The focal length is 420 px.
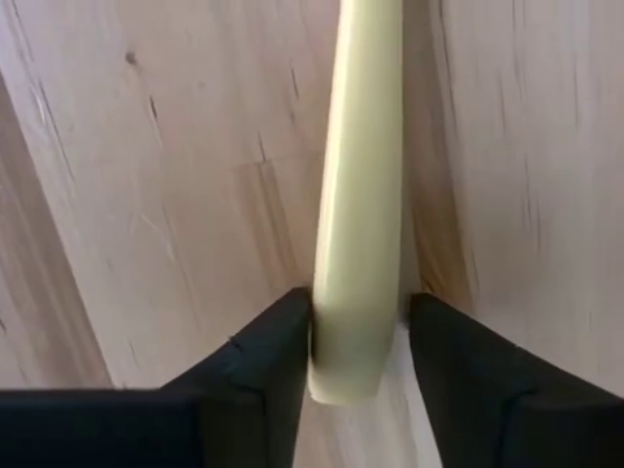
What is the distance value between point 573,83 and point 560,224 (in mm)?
31

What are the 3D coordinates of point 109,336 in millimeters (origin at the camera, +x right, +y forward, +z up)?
(-53, 111, -27)

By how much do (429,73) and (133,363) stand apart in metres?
0.102

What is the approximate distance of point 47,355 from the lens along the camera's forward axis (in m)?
0.113

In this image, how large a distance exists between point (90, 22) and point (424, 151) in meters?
0.077

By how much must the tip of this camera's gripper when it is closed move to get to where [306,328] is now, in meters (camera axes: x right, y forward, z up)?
(-0.015, -0.016, -0.001)

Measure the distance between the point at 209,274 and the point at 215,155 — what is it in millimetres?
29

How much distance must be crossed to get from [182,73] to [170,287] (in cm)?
5.1

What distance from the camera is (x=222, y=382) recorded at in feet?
0.202

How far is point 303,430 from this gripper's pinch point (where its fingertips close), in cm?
3.7

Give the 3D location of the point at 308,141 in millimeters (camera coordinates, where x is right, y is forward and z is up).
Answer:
(-1, 95, 21)

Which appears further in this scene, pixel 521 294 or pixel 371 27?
pixel 521 294

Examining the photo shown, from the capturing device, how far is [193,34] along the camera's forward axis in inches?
3.59

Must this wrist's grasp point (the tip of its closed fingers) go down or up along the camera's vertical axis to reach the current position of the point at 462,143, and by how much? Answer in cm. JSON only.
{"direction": "up", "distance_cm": 4.0}

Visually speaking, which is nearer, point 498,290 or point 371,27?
point 371,27

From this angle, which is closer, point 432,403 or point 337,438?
point 432,403

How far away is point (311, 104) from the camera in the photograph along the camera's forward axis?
93 mm

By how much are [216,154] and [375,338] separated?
0.054 m

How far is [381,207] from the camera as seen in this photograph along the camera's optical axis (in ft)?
0.273

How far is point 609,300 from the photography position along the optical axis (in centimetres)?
9.8

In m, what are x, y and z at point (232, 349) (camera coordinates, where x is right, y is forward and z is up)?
(-0.014, 0.073, -0.020)

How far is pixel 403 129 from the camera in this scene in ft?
0.275

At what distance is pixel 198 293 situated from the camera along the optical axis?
4.16 inches

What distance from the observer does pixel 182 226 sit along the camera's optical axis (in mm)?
102

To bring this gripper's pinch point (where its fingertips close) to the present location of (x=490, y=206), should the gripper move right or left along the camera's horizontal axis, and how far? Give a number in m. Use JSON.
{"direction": "right", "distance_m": 0.027}
